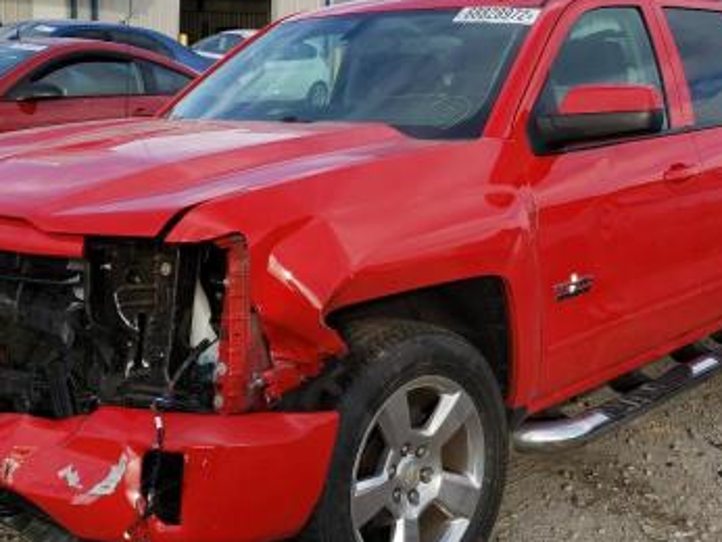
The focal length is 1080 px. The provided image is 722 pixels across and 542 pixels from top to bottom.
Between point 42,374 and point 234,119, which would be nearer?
point 42,374

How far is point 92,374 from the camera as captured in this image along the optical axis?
2.69m

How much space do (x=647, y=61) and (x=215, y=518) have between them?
2.59 m

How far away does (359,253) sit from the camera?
8.95 ft

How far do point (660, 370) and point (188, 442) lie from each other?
349cm

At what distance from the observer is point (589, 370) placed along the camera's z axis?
372cm

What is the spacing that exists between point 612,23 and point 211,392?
229 cm

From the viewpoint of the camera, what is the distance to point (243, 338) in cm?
254

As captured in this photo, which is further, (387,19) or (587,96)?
(387,19)

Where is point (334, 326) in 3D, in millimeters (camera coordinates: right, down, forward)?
(-70, 148, 2879)

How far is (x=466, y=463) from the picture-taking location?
3204mm

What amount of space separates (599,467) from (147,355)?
2.29 metres

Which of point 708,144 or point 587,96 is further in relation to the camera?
point 708,144

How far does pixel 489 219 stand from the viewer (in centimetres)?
312

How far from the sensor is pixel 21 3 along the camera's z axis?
25.1m

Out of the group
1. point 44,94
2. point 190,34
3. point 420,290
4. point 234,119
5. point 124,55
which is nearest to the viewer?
point 420,290

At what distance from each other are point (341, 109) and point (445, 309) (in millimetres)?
874

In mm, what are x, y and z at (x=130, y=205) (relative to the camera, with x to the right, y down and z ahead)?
(-553, -157, 2584)

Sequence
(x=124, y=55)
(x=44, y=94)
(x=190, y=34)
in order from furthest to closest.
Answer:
(x=190, y=34), (x=124, y=55), (x=44, y=94)

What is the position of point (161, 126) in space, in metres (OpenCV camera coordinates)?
(-0.70, -0.51, 3.80)

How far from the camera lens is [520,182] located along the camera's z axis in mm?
3273

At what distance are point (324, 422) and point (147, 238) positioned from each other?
61 centimetres

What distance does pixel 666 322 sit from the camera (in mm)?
4073
